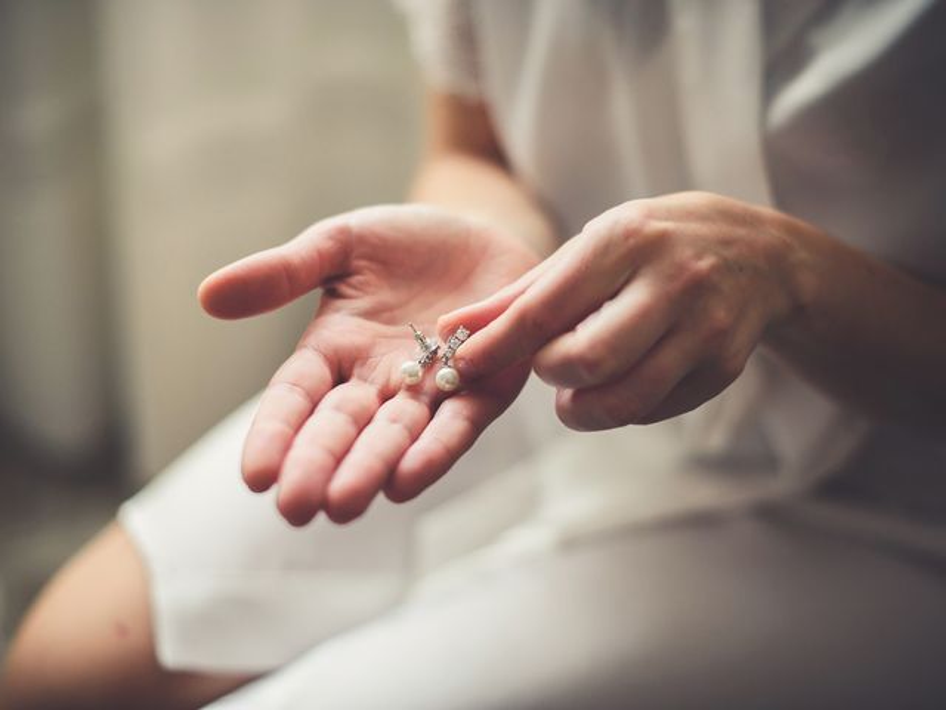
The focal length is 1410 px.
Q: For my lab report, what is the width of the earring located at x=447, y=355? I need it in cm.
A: 0.8
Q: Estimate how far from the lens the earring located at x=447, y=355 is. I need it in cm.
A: 47.0
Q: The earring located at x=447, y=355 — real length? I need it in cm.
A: 2.2
